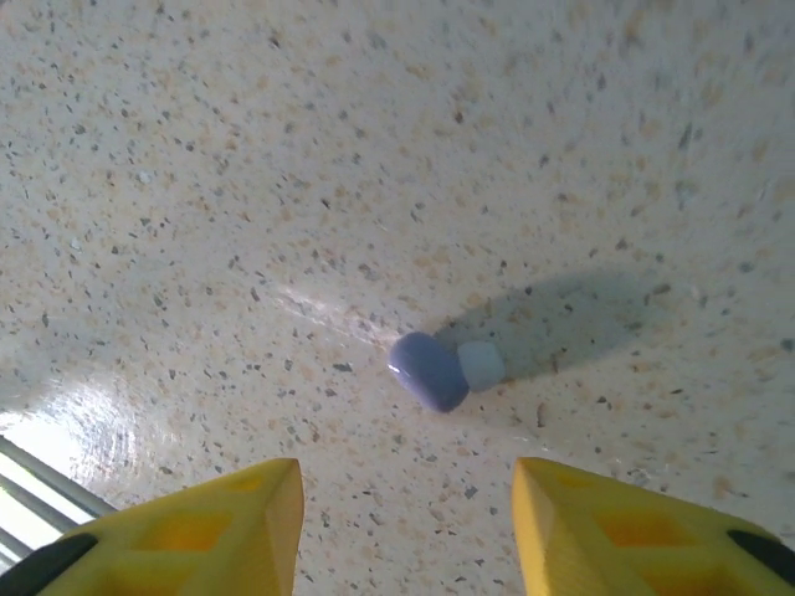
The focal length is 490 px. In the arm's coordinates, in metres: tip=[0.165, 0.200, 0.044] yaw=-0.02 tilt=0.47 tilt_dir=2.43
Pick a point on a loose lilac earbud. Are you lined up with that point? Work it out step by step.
Loose lilac earbud: at (431, 370)
Spot straight below the gripper: (456, 413)
Offset right in the image ≈ -0.003 m
Offset up in the image ≈ 0.015 m
Image right, in the arm's axes = (cos(yaw), sin(yaw)) = (cos(-0.02), sin(-0.02)) = (1.000, -0.020)
Image up, in the arm's axes = (-sin(yaw), cos(yaw)) = (0.020, 1.000)
Move = offset right * image right + offset up * image up = -0.003 * (1.000, -0.020) + 0.015 * (0.020, 1.000) = (-0.003, 0.015) m
New position = tip + move = (0.165, 0.200) + (-0.003, 0.015) = (0.162, 0.215) m
Length of the move = sqrt((-0.003)^2 + 0.015^2) = 0.015 m
Lined up (within 0.02 m)? 0.015 < 0.02, so yes
